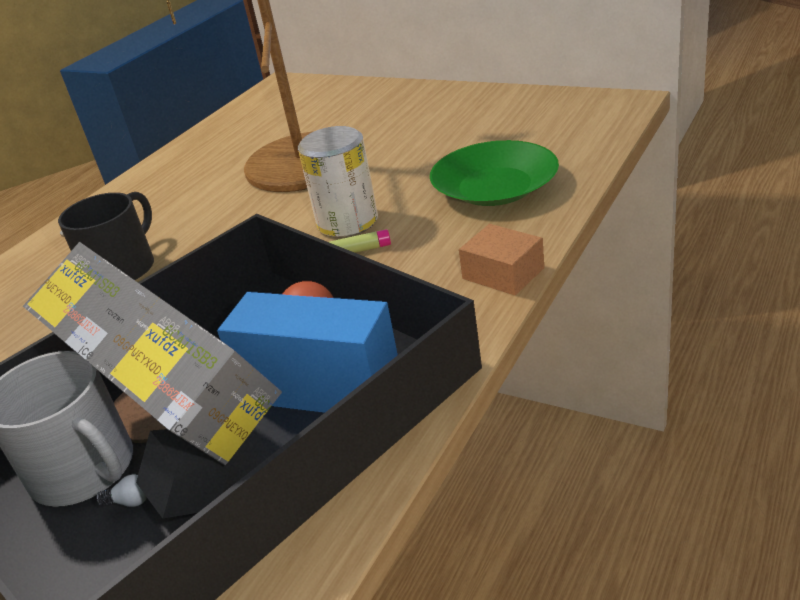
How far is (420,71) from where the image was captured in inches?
52.63

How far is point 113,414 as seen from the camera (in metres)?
0.69

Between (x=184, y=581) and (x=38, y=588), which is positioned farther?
(x=38, y=588)

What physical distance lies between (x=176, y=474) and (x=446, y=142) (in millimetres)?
669

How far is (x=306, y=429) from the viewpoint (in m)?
0.60

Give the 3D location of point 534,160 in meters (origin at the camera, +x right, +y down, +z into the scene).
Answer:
(0.165, -0.171, 1.025)

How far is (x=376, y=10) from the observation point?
1.31 m

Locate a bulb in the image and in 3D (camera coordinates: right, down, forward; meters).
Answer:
(123, 493), at (-0.216, 0.151, 0.652)

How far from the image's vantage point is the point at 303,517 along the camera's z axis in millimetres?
628

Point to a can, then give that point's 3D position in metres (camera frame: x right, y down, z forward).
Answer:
(338, 181), at (-0.068, -0.131, 0.923)

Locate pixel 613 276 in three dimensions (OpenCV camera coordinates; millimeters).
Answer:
(355, -39, 1387)

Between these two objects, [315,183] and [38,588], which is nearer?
[38,588]

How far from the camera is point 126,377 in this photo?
0.60m

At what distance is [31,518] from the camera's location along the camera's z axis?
67.4 cm

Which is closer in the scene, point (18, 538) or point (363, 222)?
point (18, 538)

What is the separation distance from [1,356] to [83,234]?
154mm

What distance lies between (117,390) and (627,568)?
0.88 metres

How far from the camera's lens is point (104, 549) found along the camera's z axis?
0.64 meters

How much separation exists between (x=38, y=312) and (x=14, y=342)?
0.848ft
